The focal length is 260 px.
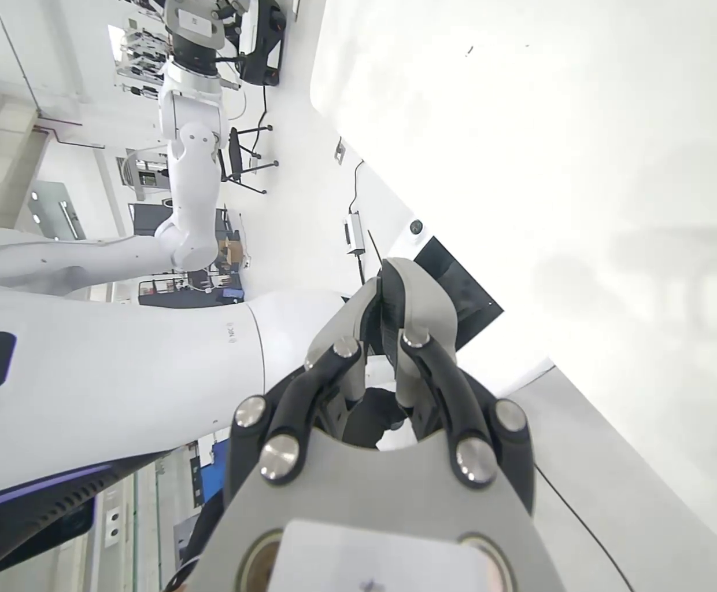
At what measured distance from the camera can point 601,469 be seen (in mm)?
797

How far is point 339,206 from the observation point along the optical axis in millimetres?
1908

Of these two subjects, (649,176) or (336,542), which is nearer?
(336,542)

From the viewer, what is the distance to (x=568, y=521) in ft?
2.903

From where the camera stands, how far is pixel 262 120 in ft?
10.103

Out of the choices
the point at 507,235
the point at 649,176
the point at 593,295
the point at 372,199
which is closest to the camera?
the point at 649,176

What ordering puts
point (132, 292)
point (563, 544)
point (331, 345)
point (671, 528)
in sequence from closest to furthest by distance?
point (331, 345)
point (671, 528)
point (563, 544)
point (132, 292)

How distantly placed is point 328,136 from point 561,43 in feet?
6.673

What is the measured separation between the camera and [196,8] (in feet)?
1.170

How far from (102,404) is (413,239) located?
2.530 feet

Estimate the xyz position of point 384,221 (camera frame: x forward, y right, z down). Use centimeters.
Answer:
(153.3, 16.4, -45.7)

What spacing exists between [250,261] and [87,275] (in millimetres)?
3997

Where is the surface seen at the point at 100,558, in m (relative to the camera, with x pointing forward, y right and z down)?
(3.289, -2.801, 2.857)

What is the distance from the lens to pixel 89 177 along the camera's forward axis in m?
4.933

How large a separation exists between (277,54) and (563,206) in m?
3.286

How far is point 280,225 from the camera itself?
301.6 cm

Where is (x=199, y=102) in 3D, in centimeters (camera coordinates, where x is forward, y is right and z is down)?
(43.5, -26.7, -32.9)

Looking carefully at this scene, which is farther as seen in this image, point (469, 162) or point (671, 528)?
point (671, 528)

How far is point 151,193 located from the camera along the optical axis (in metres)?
4.986

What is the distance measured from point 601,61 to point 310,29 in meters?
2.712

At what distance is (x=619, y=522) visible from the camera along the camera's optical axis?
0.768 metres

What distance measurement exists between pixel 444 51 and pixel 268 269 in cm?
350.1

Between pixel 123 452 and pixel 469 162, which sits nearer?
pixel 469 162
